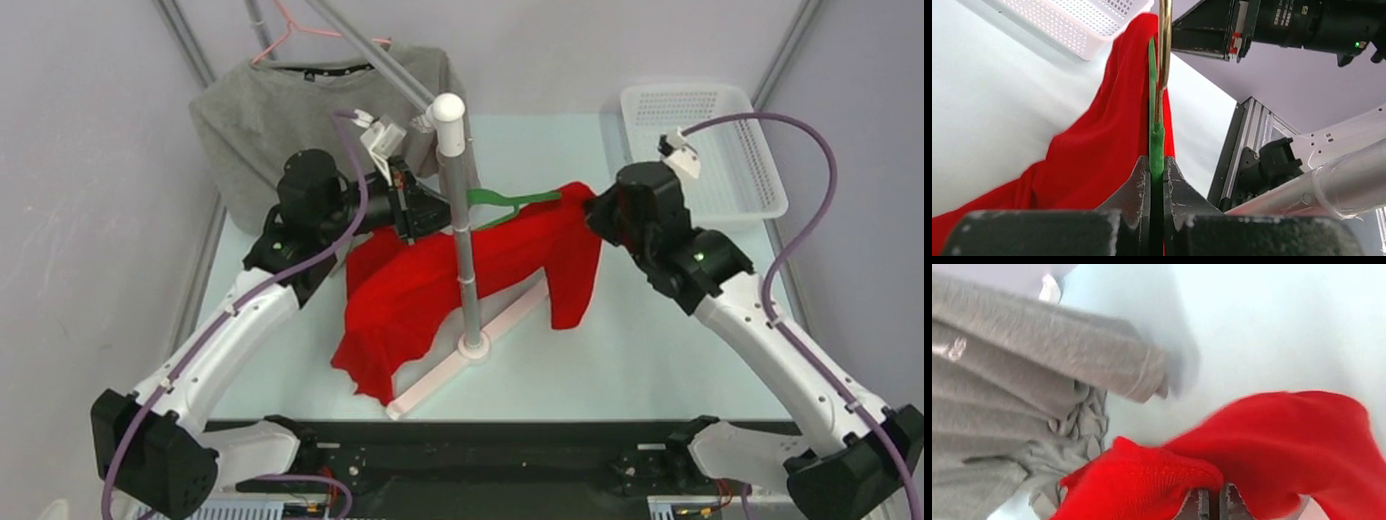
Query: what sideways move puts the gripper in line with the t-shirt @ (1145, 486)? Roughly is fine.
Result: 1 inch to the left
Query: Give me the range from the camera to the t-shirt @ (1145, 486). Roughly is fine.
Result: ~5 inches
